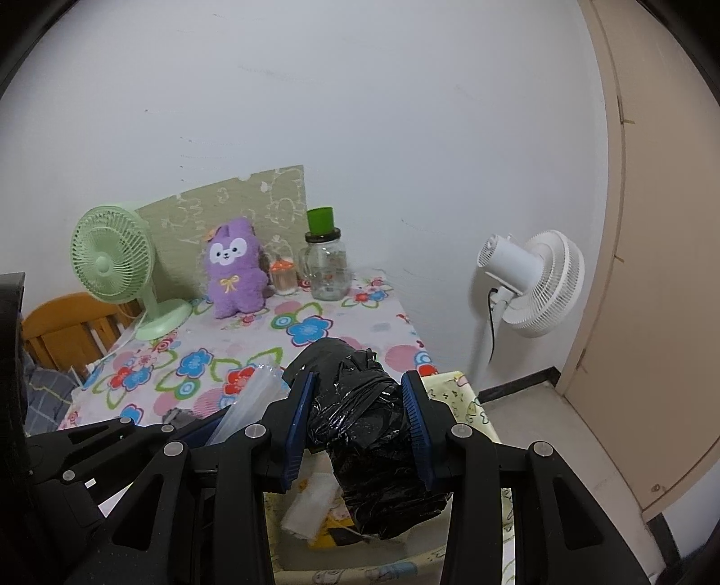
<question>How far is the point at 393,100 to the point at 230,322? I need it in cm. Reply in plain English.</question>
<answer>The point at 393,100 and the point at 230,322 sit about 62.2 centimeters from each other.</answer>
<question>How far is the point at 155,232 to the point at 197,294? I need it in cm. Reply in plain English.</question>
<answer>The point at 155,232 and the point at 197,294 sit about 21.2 centimeters from each other.</answer>
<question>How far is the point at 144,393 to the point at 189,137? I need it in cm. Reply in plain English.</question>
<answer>The point at 144,393 and the point at 189,137 sit about 56.4 centimeters from each other.</answer>
